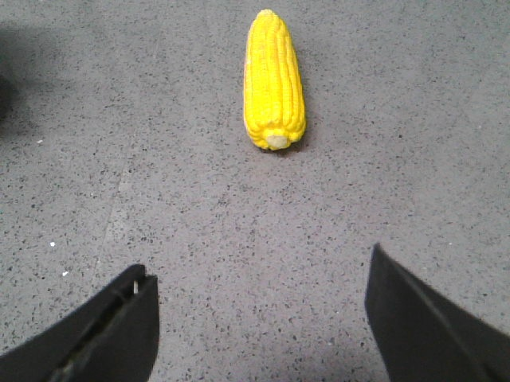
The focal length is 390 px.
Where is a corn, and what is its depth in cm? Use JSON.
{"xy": [272, 79], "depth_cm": 32.8}
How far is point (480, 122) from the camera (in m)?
0.358
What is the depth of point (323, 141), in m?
0.346
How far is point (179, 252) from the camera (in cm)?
28.4
